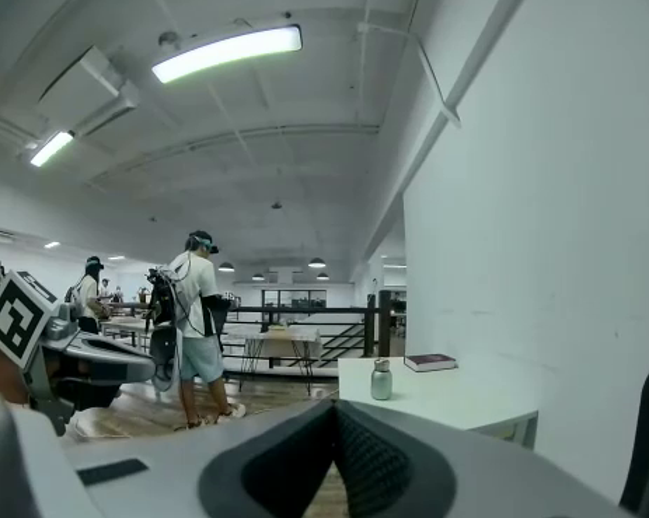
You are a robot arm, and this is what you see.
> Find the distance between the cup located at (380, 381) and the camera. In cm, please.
Roughly 61.5 centimetres.
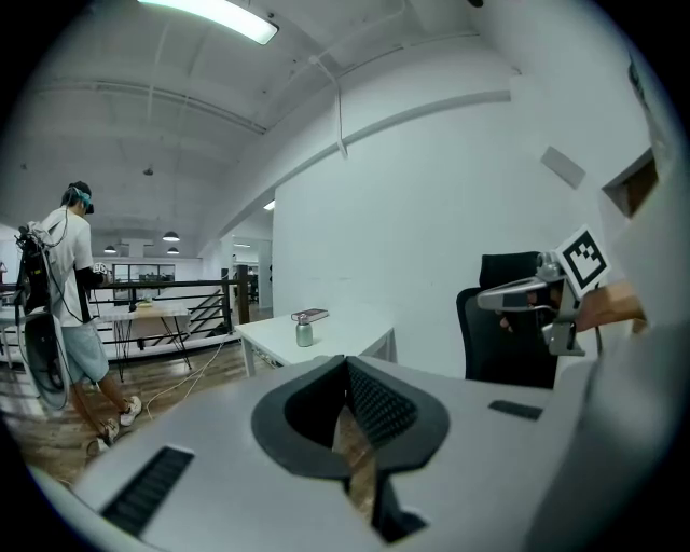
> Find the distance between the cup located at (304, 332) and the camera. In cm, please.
Roughly 69.1 centimetres.
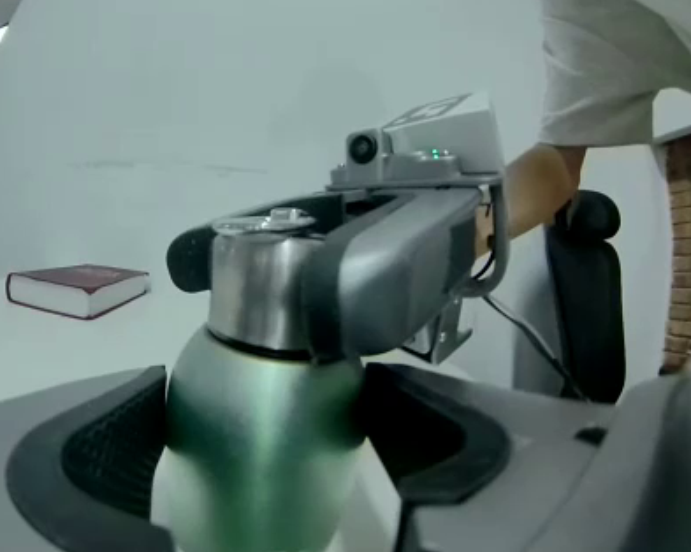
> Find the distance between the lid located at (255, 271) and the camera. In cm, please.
Roughly 7.1 centimetres.
